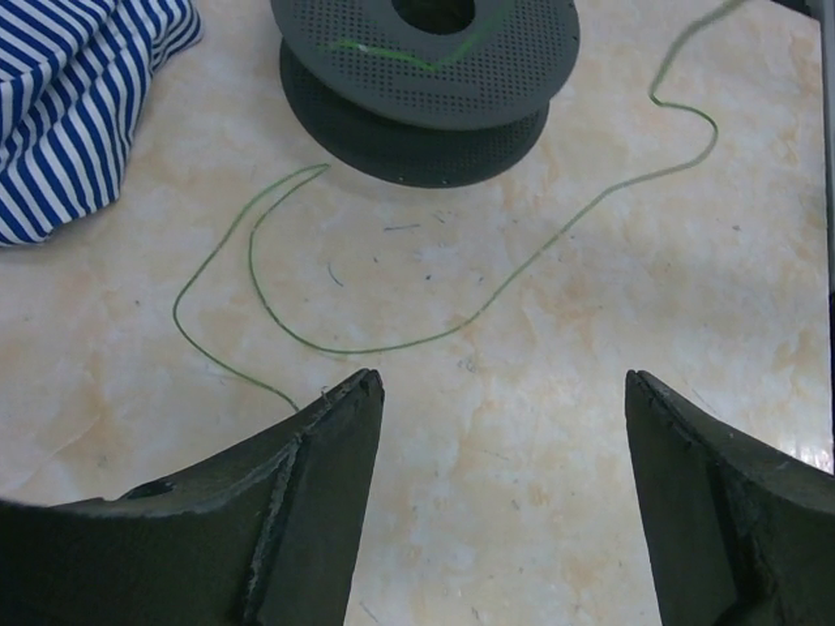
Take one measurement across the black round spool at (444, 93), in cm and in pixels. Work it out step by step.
Real size ≈ 18.3 cm
Endpoints: (286, 93), (553, 93)
Size in pixels = 553 - 286 = 267 px
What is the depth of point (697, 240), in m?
0.430
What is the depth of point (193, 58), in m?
0.378
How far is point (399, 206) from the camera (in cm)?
37.8
